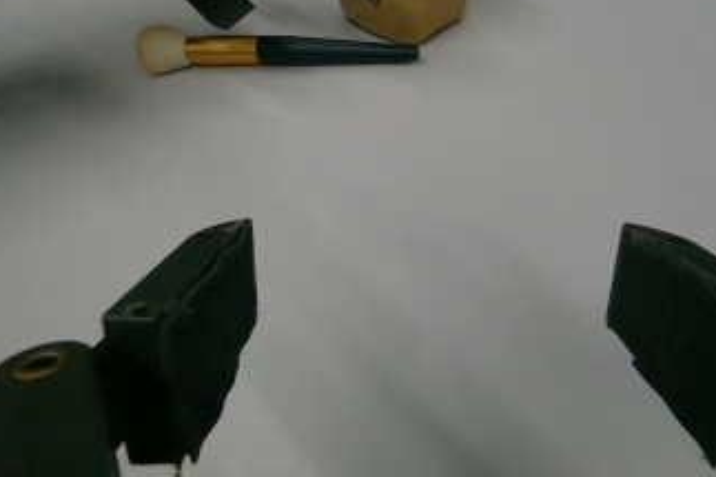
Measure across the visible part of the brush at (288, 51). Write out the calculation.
Physical span ≈ 17.3 cm
Endpoints: (138, 51), (417, 51)
Apparent span = 417 - 138 = 279 px
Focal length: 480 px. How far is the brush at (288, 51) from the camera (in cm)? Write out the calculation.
Depth = focal length * physical span / apparent span = 480 * 17.3 / 279 = 29.8 cm
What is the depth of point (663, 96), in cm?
25.0
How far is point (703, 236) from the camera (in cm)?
19.4
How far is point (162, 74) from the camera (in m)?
0.311
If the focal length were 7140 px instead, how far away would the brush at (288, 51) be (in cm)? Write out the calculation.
Depth = focal length * physical span / apparent span = 7140 * 17.3 / 279 = 442.7 cm
